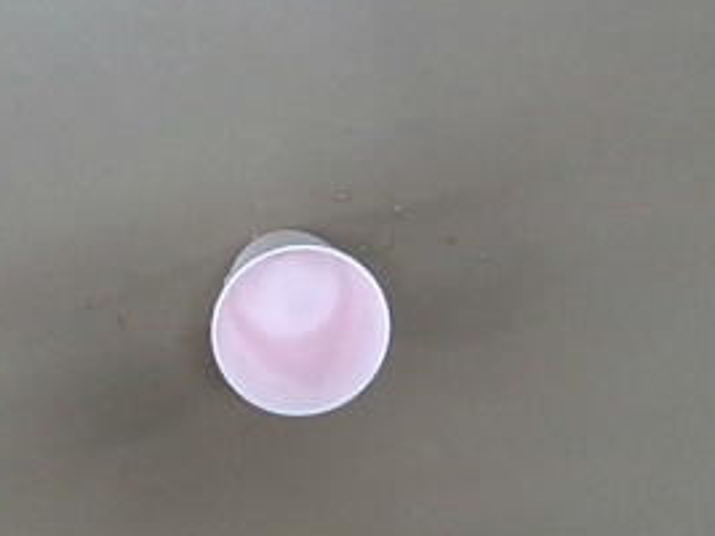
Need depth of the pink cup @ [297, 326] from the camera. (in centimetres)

52.7 centimetres.

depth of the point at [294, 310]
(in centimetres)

Depth: 52.5 centimetres.

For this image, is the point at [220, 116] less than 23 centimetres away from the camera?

No.

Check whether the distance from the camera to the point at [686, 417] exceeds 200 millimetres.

Yes.

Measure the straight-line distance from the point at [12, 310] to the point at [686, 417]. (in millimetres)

approx 359 millimetres

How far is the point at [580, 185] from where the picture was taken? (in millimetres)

The camera is 539 millimetres from the point at [580, 185].

